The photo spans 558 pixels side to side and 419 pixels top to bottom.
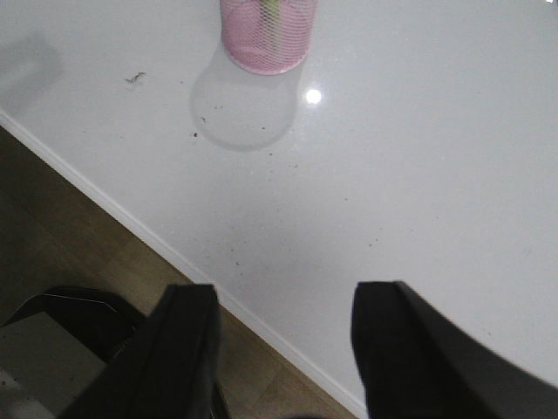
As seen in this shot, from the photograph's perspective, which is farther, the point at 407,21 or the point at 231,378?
the point at 231,378

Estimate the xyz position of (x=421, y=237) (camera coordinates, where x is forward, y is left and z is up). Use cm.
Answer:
(34.8, -11.7, -3.1)

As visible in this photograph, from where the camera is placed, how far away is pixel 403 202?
0.36m

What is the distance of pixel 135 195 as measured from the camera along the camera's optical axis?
0.34m

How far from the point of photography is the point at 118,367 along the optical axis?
81mm

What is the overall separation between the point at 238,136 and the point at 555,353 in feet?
0.98

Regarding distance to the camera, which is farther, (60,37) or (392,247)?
(60,37)

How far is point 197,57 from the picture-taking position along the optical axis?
38.7 centimetres

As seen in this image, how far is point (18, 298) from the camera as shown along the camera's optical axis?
1.02 meters

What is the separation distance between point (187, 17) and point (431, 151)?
251 millimetres

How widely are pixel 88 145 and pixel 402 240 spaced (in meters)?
0.27

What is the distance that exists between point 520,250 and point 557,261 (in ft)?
0.10

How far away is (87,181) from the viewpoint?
343 millimetres

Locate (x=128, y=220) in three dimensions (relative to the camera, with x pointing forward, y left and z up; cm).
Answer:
(33.6, 11.5, -1.6)

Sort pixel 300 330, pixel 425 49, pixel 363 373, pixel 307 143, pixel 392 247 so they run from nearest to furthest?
1. pixel 363 373
2. pixel 300 330
3. pixel 392 247
4. pixel 307 143
5. pixel 425 49

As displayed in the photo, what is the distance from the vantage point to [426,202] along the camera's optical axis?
358 millimetres

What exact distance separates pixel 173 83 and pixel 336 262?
0.21m

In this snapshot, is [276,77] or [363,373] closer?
[363,373]

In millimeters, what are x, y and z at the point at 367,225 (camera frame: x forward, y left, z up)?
(348, -74, -21)

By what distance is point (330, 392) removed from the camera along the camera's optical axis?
12.17 inches

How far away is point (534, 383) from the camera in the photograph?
7.2 cm

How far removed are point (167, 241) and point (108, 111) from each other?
0.410 feet

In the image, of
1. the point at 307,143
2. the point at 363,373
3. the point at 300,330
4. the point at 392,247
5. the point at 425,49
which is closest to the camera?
the point at 363,373
